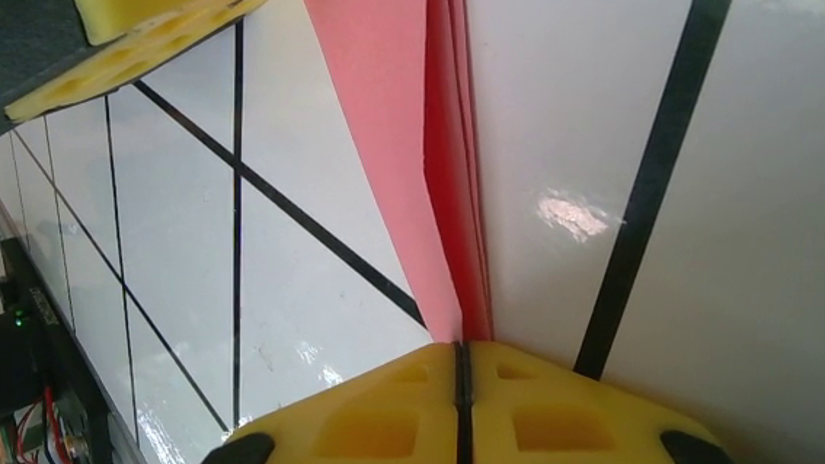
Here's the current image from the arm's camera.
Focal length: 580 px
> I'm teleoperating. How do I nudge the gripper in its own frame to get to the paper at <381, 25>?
1.4 centimeters to the left, 5.0 centimeters up, 2.6 centimeters forward
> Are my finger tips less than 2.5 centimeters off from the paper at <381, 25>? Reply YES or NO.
NO
